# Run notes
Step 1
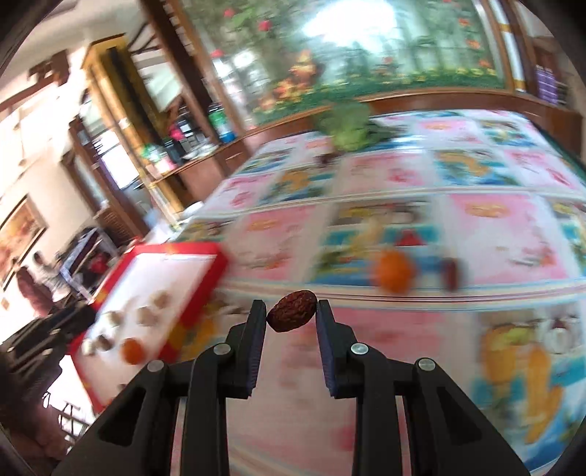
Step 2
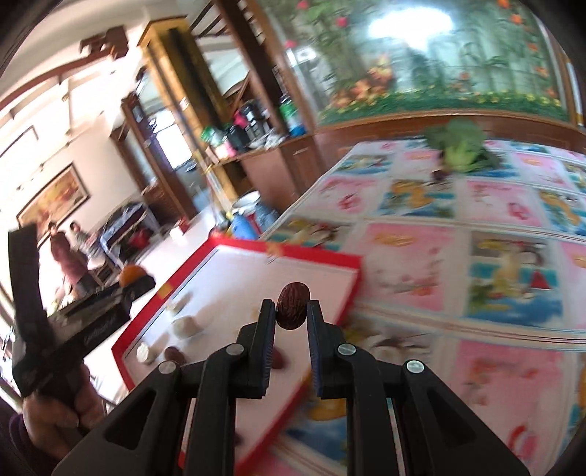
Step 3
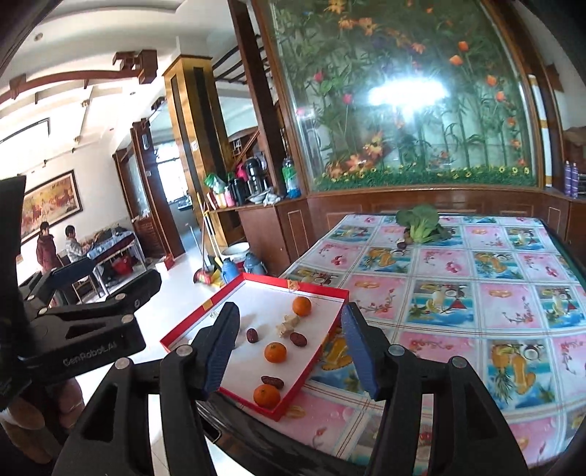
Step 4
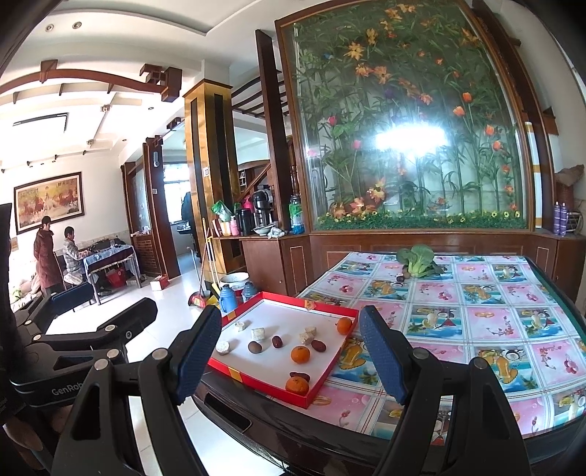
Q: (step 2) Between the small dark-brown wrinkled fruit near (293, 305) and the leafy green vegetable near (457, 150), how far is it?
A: Approx. 0.40 m
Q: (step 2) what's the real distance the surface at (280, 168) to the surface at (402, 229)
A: Approx. 1.34 m
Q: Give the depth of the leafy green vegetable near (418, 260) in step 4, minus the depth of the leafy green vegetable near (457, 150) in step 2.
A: 0.33 m
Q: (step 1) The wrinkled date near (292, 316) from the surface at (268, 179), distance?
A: Approx. 0.38 m
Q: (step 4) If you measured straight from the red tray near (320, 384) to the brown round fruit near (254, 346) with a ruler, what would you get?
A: Approx. 0.14 m
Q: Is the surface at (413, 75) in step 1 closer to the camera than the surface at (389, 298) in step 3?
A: Nope
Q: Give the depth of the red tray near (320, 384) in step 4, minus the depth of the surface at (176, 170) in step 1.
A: -1.25 m
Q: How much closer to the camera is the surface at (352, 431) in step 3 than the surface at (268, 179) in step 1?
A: 0.26 m
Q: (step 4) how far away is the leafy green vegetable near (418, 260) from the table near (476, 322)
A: Approx. 0.31 m
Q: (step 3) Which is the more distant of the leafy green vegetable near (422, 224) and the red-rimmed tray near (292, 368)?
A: The leafy green vegetable
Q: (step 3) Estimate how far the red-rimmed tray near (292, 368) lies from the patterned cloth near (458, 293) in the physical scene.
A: Approx. 0.33 m
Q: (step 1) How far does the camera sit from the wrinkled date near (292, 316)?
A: Approx. 0.12 m
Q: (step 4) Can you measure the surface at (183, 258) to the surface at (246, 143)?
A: Approx. 3.35 m
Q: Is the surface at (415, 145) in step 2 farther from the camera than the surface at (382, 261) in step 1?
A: Yep
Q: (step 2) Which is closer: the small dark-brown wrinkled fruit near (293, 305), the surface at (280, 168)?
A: The small dark-brown wrinkled fruit near (293, 305)
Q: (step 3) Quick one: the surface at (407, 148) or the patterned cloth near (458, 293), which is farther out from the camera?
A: The surface at (407, 148)
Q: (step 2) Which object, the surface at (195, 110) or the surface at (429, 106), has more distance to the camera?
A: The surface at (195, 110)
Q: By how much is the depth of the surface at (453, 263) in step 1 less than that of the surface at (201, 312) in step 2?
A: 0.13 m
